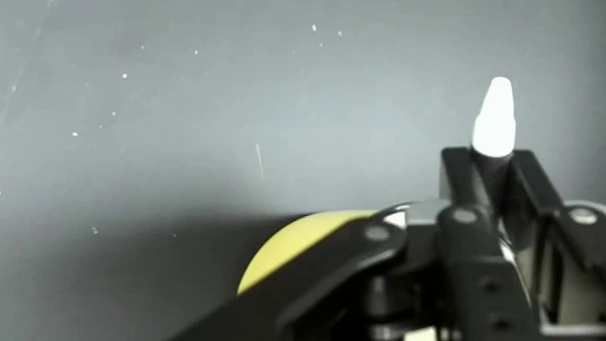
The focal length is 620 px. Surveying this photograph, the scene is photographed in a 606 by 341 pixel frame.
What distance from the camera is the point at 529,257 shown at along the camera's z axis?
0.139m

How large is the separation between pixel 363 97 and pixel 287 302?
0.198m

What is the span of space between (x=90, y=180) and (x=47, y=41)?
0.055m

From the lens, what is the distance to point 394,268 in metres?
0.117

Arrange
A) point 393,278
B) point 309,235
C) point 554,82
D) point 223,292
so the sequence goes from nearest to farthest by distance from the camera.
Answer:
point 393,278 → point 309,235 → point 223,292 → point 554,82

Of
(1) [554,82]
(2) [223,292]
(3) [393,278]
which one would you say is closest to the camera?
(3) [393,278]

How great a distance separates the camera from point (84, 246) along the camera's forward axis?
24.9 cm

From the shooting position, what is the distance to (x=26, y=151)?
0.798 ft

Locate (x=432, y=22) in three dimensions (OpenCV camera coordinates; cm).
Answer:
(6.5, -7.4, 30.4)

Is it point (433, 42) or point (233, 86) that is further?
point (433, 42)

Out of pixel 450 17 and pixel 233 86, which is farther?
pixel 450 17

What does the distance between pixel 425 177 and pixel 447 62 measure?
60 mm

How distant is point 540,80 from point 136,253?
222 millimetres

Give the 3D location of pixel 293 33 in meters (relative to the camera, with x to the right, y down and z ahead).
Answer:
(-0.004, -0.062, 0.279)

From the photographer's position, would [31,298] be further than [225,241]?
No

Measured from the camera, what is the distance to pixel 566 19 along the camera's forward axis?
33.5 cm

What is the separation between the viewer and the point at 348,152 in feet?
0.942

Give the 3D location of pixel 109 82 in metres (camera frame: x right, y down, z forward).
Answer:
(-0.075, -0.035, 0.253)

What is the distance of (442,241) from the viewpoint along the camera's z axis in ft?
0.389

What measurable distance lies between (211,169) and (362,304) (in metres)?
0.157

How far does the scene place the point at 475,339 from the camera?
0.084 metres

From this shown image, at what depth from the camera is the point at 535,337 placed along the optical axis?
8.4cm

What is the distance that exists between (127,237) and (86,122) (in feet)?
0.154
